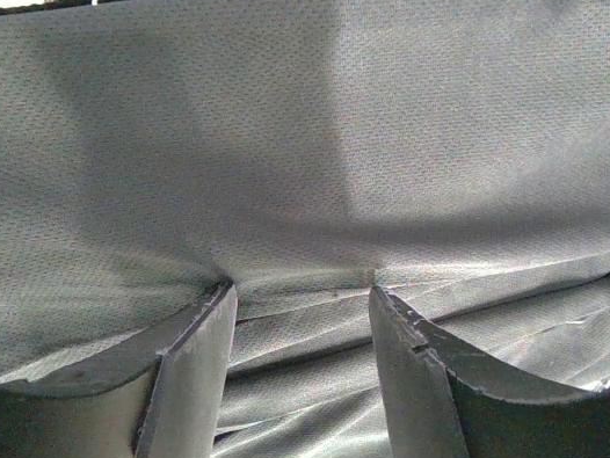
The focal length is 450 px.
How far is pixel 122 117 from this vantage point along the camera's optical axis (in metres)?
0.108

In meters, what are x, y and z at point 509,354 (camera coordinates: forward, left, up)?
(0.216, -0.099, -0.061)

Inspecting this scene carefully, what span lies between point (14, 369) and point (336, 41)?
0.460 ft

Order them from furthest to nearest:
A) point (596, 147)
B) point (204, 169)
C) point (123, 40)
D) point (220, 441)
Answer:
point (220, 441)
point (596, 147)
point (204, 169)
point (123, 40)

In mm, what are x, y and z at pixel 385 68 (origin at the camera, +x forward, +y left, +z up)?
(117, -21, 41)

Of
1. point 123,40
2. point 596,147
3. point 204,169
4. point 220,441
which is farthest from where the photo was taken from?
point 220,441

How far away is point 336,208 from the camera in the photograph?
0.137m

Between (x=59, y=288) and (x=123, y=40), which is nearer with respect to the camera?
(x=123, y=40)

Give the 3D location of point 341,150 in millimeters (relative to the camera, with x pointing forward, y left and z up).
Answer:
(127, -10, 22)

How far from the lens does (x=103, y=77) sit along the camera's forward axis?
0.102 metres

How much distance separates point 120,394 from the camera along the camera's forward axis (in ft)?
0.205

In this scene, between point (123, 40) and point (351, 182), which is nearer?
point (123, 40)

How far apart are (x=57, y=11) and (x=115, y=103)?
2.1 centimetres

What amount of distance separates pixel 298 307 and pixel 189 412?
0.217 ft

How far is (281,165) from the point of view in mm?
125

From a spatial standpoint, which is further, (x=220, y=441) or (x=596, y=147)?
(x=220, y=441)

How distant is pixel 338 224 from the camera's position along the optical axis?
5.53 inches

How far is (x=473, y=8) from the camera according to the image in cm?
11.5

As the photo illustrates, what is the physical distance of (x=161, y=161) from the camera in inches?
4.57

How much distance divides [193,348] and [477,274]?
0.113 meters

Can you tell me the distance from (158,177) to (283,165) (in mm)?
33

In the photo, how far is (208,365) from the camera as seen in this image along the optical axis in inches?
4.61

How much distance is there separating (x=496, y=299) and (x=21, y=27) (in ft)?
0.608
